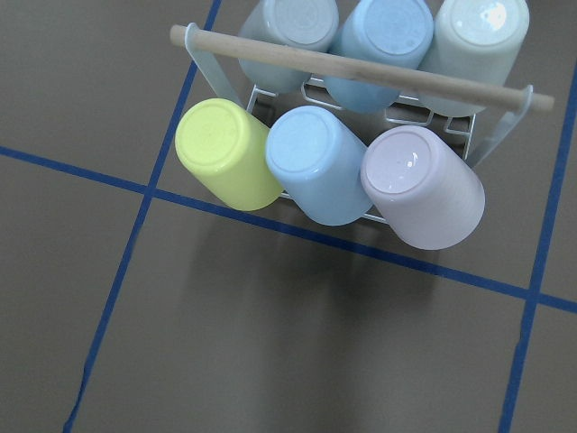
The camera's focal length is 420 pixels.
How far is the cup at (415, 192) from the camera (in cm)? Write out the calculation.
Actual span ≈ 6.3 cm
Endpoints: (387, 221), (454, 154)
Span in the image = sqrt((454 - 387)^2 + (221 - 154)^2) = 95 px
Depth = focal length * actual span / span in the image = 420 * 6.3 / 95 = 27.9 cm
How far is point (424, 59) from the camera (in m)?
0.305
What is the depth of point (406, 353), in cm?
39.4
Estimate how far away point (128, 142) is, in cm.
47.3
